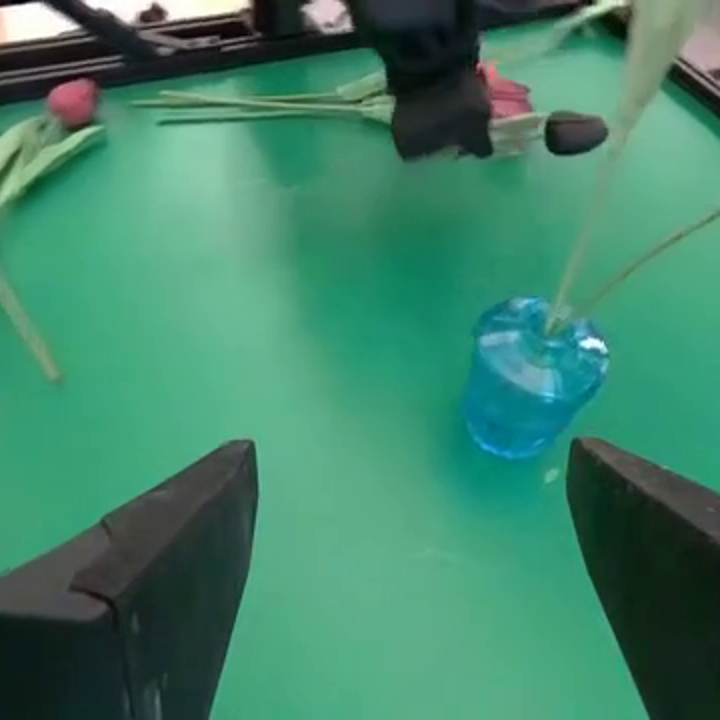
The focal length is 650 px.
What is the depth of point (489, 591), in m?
0.341
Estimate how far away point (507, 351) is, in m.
0.332
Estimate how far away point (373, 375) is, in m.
0.421
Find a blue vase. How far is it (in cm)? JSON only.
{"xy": [537, 373], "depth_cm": 32.4}
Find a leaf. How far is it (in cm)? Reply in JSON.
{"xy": [53, 157], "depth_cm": 51.4}
